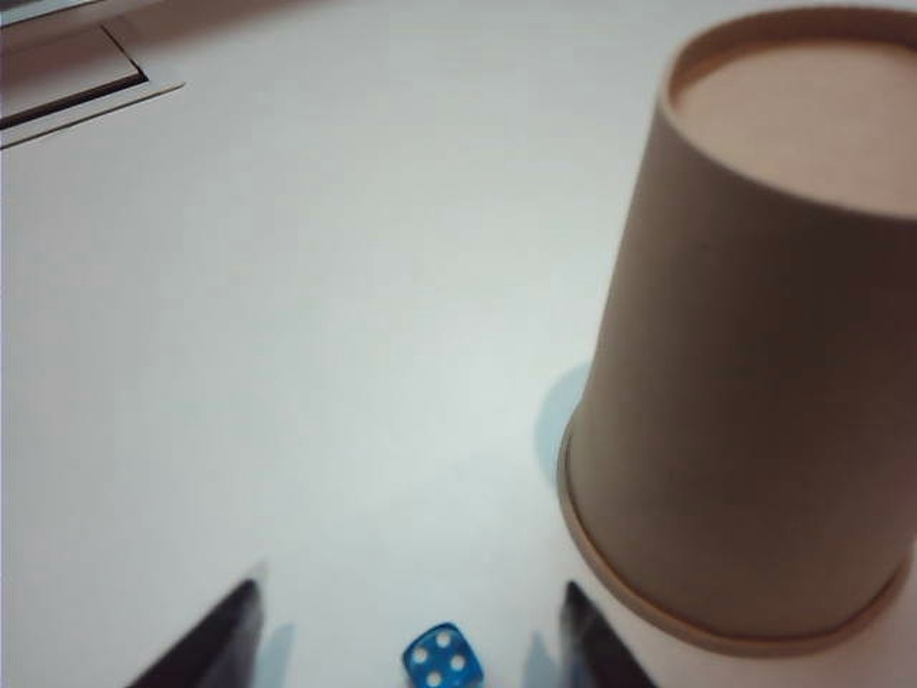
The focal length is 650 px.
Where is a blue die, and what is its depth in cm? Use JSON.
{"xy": [443, 662], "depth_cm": 11.4}
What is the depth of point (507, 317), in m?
0.188
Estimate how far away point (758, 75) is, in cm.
9.1
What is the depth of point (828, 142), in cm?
7.9
